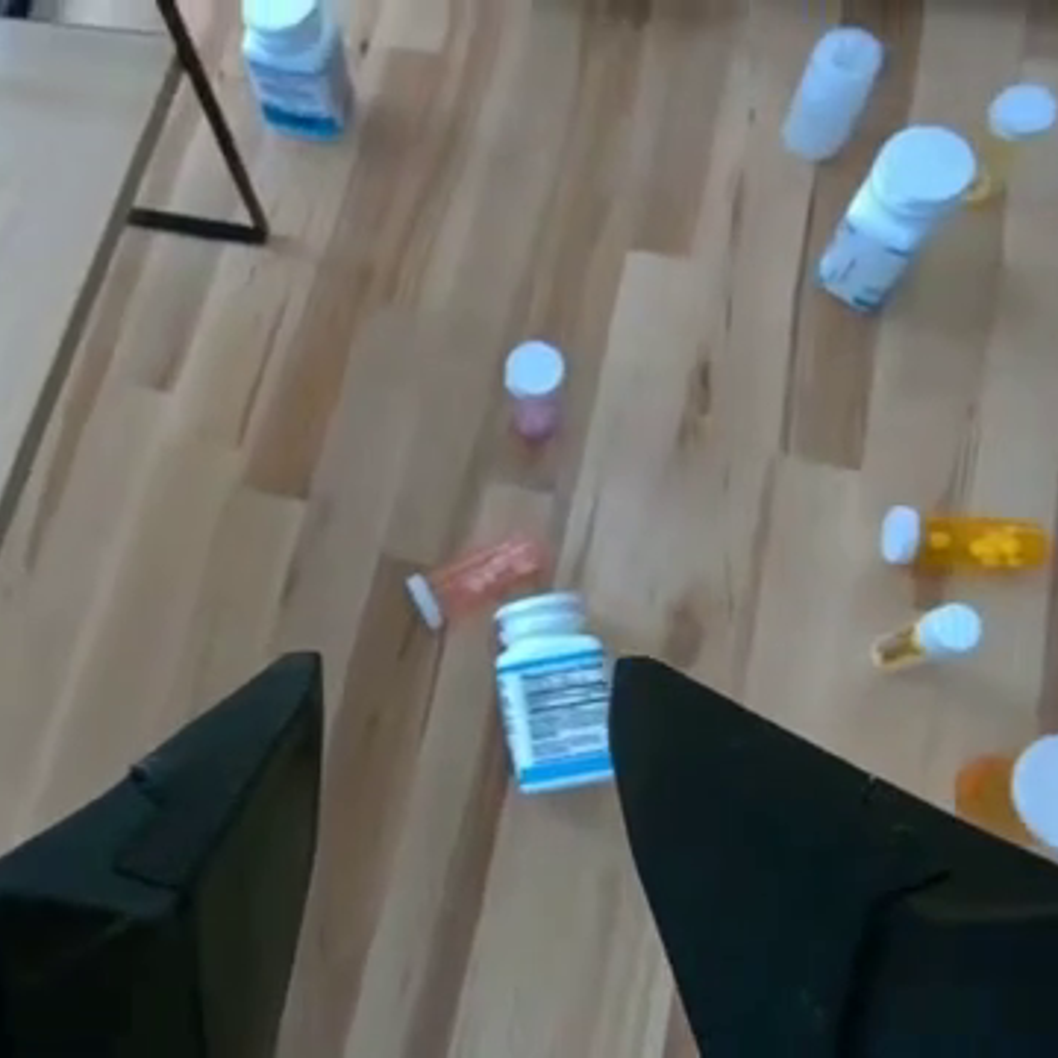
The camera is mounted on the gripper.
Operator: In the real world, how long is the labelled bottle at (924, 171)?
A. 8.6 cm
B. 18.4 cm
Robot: A
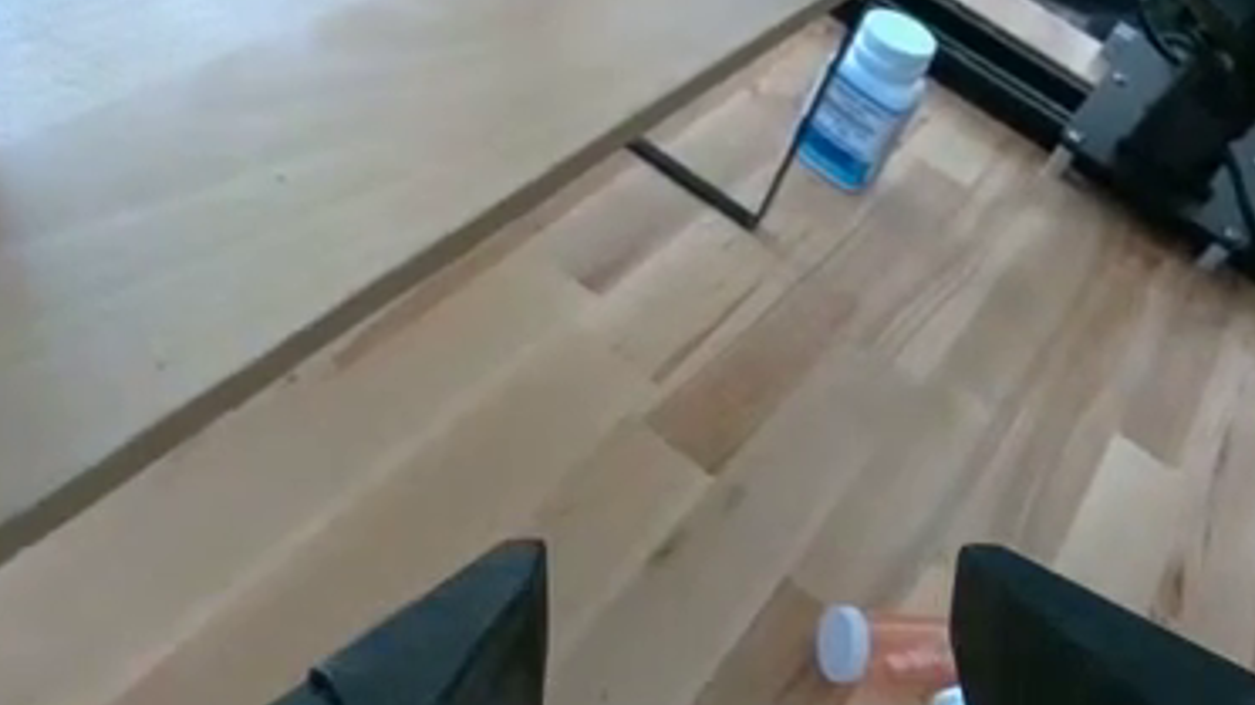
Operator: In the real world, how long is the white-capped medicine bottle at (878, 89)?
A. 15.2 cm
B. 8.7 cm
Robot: B
